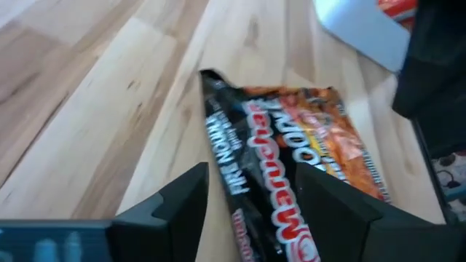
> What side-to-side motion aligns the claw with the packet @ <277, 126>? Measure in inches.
right 0.6 inches
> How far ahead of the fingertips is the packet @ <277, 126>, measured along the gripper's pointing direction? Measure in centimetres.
3.5 centimetres
